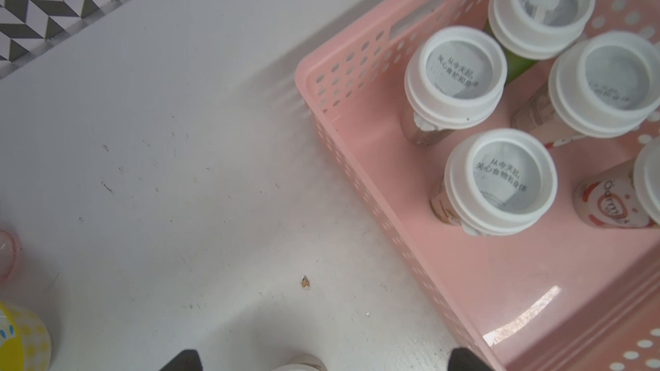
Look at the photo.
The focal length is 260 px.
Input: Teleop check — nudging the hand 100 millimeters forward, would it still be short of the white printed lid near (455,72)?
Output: Yes.
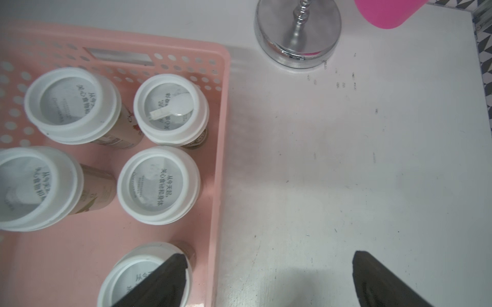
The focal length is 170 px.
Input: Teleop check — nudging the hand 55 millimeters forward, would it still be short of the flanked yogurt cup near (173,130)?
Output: Yes.
